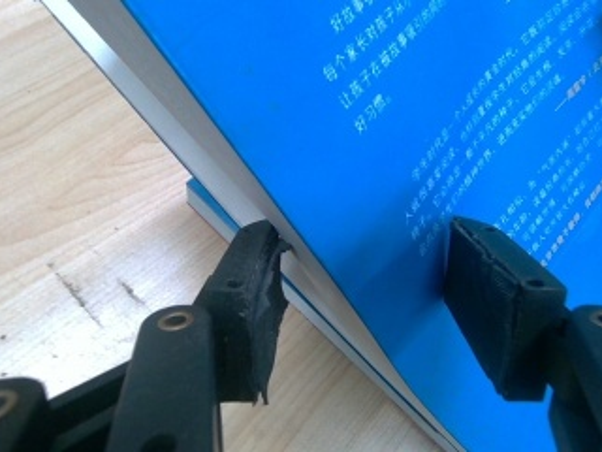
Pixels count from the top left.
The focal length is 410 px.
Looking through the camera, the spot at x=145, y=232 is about 0.234 meters away.
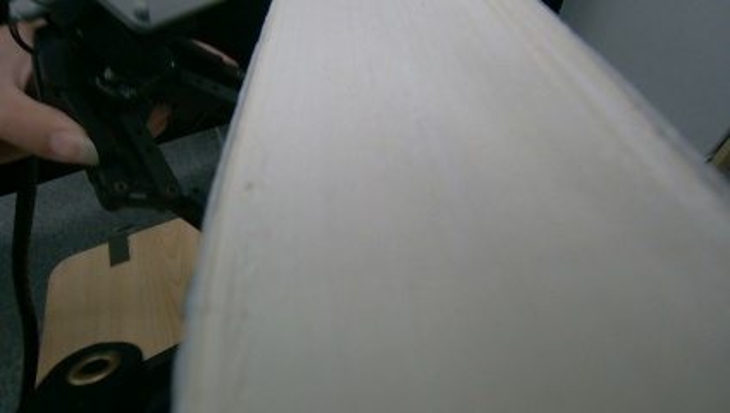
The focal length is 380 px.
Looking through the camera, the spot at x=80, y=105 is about 0.175 meters away.
